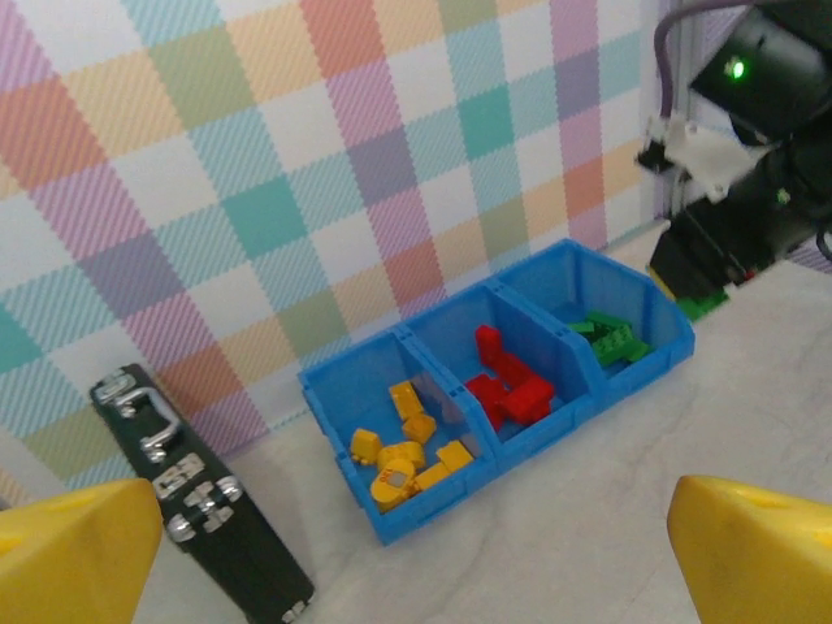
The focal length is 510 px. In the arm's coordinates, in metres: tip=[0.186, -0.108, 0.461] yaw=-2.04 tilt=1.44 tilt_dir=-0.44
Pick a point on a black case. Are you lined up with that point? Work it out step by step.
Black case: at (215, 520)
Where the gripper would land if it went straight down: below the image
Offset right in the image ≈ -0.222 m
Offset up in the image ≈ 0.197 m
Image right, in the arm's axes = (cos(yaw), sin(yaw)) = (cos(-2.04), sin(-2.04)) = (-0.452, -0.892)
Image up, in the arm's axes = (-sin(yaw), cos(yaw)) = (0.892, -0.452)
Move = offset right × image right + offset up × image up = -0.222 × (-0.452, -0.892) + 0.197 × (0.892, -0.452) = (0.276, 0.109) m
New position = tip + move = (0.186, -0.108) + (0.276, 0.109) = (0.462, 0.001) m
Length of the move = √(0.276² + 0.109²) = 0.297 m
Lined up (within 0.02 m)? 0.297 ≥ 0.02, so no
